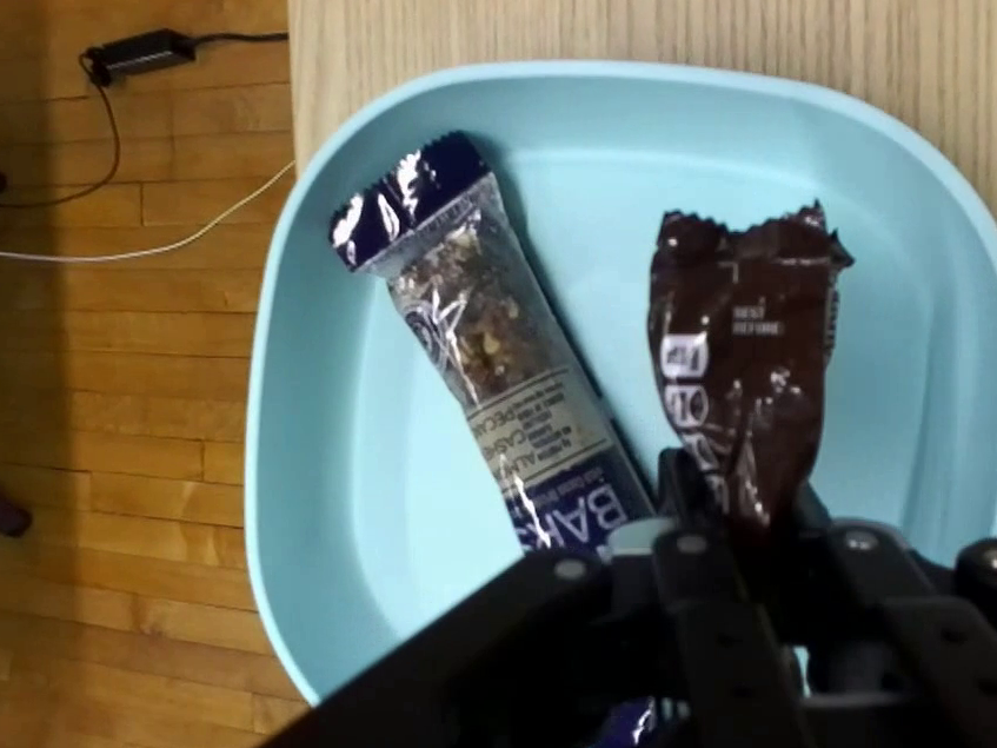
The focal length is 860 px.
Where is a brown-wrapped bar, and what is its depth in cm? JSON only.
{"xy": [753, 342], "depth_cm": 13.3}
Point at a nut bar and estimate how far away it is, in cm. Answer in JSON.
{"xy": [487, 329], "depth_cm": 21.8}
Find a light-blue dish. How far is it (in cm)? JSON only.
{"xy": [906, 471], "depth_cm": 21.2}
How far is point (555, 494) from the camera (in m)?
0.216
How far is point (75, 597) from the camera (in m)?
1.381
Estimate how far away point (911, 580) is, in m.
0.117
